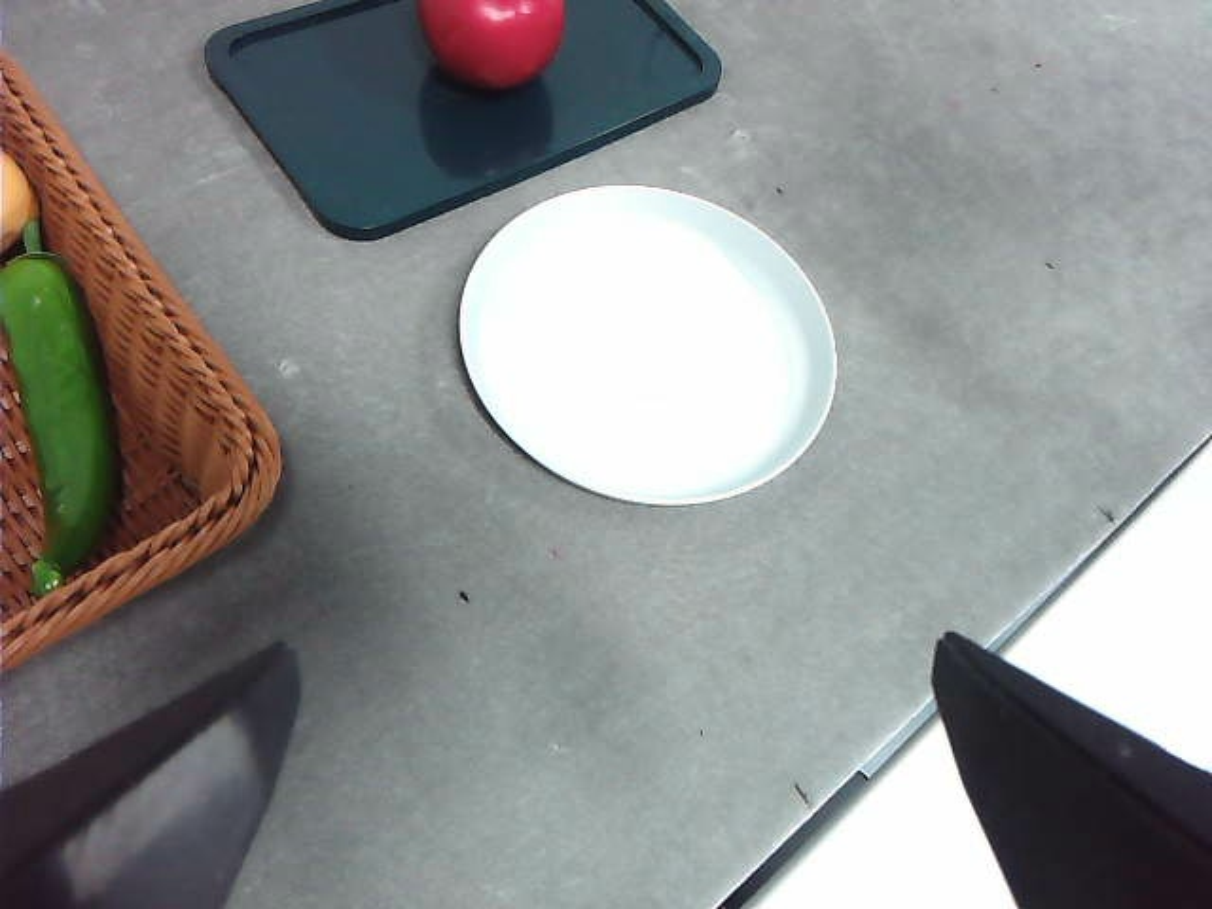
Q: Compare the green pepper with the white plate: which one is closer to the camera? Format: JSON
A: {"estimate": "green pepper"}
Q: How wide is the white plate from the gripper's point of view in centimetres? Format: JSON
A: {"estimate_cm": 19}
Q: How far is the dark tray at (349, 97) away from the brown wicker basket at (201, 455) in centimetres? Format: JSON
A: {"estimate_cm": 24}
